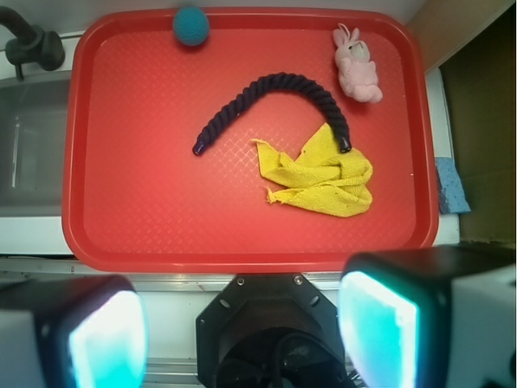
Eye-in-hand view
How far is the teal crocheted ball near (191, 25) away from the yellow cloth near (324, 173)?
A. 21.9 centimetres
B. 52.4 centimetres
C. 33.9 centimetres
A

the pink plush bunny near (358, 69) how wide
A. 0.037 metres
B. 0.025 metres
A

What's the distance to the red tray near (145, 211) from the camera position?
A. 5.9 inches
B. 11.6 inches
B

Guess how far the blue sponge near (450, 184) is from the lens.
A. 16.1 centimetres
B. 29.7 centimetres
B

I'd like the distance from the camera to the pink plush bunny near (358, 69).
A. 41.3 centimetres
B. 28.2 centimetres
B

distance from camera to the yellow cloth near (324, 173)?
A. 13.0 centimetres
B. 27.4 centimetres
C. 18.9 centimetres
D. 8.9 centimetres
B

